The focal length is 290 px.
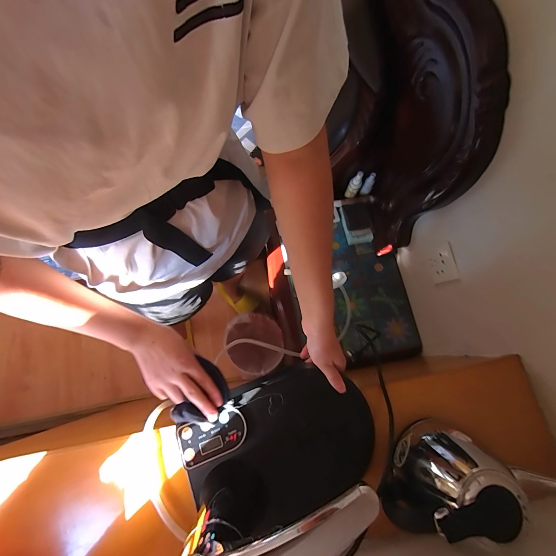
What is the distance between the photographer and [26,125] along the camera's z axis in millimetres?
187

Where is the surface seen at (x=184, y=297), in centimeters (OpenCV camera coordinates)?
(-20.0, 4.2, 61.4)

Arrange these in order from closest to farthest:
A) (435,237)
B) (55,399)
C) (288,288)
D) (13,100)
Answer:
(13,100) → (435,237) → (288,288) → (55,399)

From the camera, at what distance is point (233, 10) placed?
19.6cm

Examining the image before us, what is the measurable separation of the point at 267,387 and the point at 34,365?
1.306 meters

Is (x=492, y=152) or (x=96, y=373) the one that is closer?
(x=492, y=152)

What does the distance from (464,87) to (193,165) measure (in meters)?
0.466

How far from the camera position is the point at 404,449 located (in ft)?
1.369

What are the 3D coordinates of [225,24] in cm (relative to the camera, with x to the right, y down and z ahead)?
(-3.7, -17.8, 20.1)

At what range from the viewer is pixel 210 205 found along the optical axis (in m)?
0.389

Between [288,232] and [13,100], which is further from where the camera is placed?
[288,232]

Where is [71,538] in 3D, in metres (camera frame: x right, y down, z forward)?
(-0.307, 0.387, 0.427)

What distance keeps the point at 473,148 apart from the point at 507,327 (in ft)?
1.073

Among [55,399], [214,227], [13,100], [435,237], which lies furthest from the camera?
[55,399]

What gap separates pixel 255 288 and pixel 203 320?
28.2 centimetres

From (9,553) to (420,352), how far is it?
910 mm

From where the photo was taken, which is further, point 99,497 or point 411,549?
point 99,497

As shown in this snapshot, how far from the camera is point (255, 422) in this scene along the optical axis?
1.510 feet

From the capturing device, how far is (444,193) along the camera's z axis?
56.1 cm

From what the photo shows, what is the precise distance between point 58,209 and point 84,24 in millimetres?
140

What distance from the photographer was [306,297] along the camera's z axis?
40.1cm

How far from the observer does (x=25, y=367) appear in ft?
4.044

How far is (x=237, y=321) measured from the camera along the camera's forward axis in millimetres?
1080
